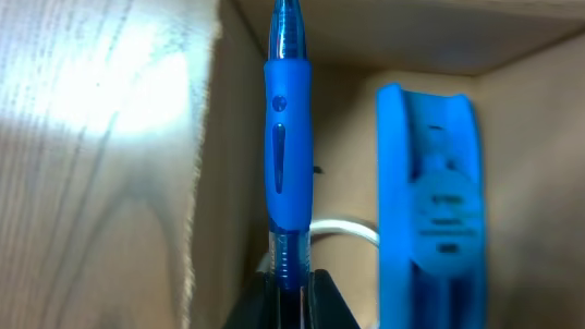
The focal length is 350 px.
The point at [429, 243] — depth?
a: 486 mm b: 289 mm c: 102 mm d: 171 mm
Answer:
d
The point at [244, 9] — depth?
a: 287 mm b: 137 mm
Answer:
b
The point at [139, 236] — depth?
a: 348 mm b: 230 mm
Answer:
b
